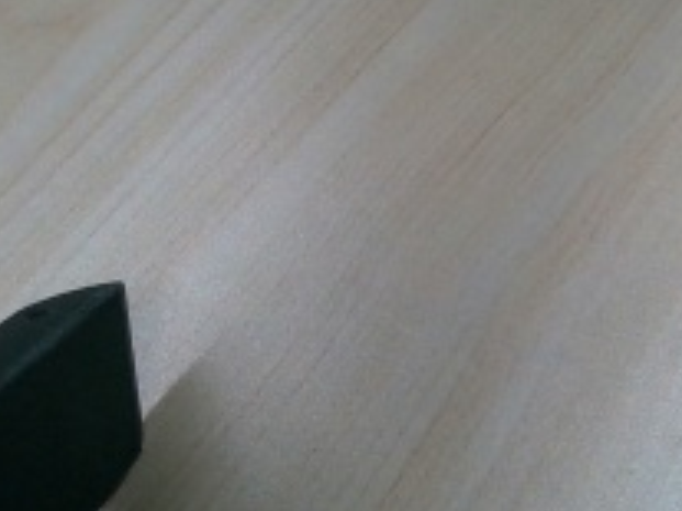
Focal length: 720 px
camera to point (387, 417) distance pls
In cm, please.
9.9cm.

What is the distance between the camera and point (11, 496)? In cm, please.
6.6cm, roughly.

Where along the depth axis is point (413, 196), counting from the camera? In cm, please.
11.5cm, roughly.

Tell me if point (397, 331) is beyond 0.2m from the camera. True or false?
False

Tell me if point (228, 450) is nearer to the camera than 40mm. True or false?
False

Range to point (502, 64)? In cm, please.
About 12.6cm.

